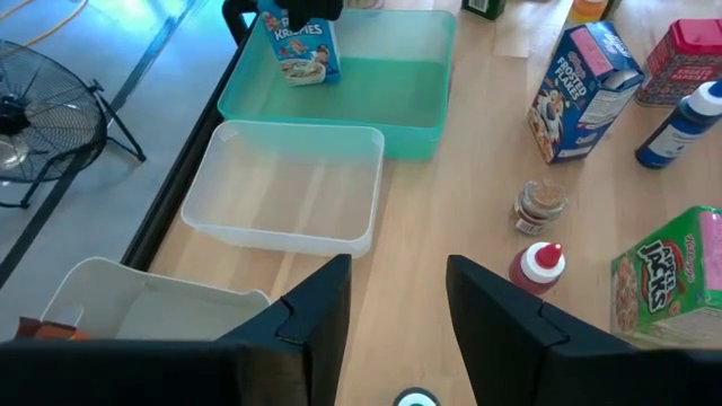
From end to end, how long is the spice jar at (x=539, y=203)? approx. 2.3 inches
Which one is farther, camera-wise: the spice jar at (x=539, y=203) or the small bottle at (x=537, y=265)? the spice jar
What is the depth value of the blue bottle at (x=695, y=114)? approx. 12.8 inches
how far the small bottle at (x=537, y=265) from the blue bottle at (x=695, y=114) approx. 8.8 inches
